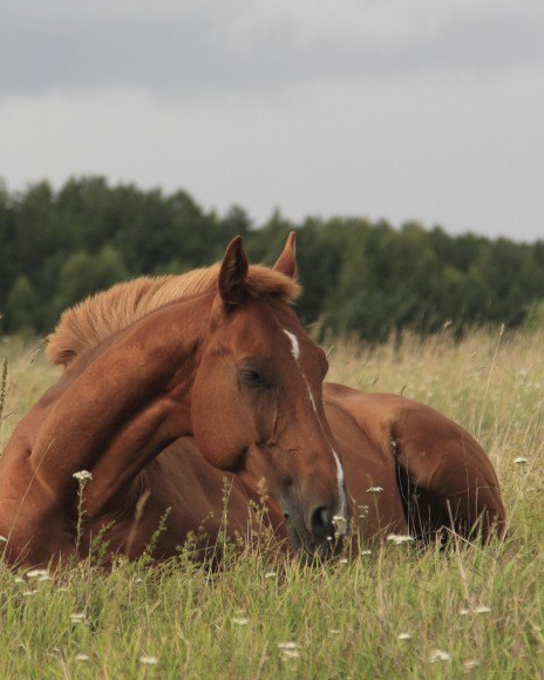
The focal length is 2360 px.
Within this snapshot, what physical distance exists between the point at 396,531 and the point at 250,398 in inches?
143

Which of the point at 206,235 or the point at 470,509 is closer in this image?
the point at 470,509

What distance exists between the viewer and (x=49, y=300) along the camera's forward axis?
230 ft

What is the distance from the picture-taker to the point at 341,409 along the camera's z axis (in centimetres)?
1305

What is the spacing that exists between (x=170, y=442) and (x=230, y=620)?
1333 mm

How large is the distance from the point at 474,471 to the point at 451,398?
8.36 meters

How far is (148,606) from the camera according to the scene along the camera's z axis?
357 inches

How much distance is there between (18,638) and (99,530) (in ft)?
5.39

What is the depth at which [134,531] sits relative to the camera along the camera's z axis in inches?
396

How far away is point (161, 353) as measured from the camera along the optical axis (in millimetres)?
9494

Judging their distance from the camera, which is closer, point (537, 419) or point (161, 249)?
point (537, 419)

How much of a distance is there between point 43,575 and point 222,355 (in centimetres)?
110

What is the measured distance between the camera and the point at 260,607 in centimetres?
897

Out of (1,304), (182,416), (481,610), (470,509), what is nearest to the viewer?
(481,610)

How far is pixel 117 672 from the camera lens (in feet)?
24.9

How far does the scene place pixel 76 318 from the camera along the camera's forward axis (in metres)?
11.1

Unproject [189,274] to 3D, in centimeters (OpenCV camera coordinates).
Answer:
(-36, -29, 1035)

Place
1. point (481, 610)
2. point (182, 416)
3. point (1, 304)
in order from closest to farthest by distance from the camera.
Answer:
point (481, 610) < point (182, 416) < point (1, 304)

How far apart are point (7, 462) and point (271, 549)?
4.17 ft

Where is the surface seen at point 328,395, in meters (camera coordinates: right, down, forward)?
(0.33, 0.33, 13.77)

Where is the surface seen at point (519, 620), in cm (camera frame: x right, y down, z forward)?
(86, 97, 815)

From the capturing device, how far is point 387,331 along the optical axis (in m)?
65.6

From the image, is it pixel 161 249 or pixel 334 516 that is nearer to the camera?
pixel 334 516
